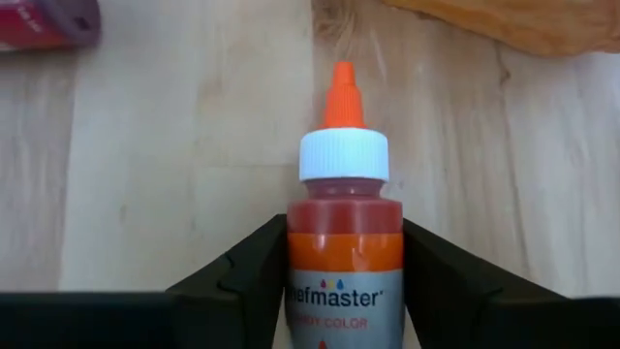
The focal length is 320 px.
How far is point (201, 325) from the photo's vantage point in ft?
0.14

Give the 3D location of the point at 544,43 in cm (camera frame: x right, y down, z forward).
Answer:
(8.9, -5.0, 11.8)

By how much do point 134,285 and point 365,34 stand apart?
122 millimetres

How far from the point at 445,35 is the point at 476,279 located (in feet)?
0.32

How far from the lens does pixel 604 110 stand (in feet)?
0.40

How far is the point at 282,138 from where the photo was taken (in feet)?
0.37

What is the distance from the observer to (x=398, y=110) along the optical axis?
117 millimetres

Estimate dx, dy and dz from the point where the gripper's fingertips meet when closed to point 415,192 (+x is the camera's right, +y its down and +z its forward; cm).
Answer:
(2.7, -1.3, 0.4)

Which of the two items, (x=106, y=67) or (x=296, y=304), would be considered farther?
(x=106, y=67)

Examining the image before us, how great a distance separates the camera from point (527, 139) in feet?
0.39

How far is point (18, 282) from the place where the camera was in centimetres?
10.1

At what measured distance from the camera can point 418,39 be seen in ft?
0.40

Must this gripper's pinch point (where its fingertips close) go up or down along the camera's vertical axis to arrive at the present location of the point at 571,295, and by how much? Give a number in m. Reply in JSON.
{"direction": "down", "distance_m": 0.024}

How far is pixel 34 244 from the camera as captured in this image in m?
0.10

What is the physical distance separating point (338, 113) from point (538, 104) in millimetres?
87

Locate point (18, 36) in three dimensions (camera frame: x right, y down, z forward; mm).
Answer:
(-89, -43, 96)

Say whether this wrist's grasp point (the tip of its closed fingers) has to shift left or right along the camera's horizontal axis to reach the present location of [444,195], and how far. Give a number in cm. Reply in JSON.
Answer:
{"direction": "right", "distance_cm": 3.8}

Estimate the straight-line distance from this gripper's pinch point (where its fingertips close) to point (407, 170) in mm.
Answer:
33

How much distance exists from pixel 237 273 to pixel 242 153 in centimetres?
5.4

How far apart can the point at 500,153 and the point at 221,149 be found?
103mm

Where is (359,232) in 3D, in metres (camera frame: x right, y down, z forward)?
(0.012, 0.014, 0.078)

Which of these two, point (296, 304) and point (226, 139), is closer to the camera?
point (296, 304)

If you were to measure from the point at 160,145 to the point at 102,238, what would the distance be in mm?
36

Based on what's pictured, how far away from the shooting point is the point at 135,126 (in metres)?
0.11
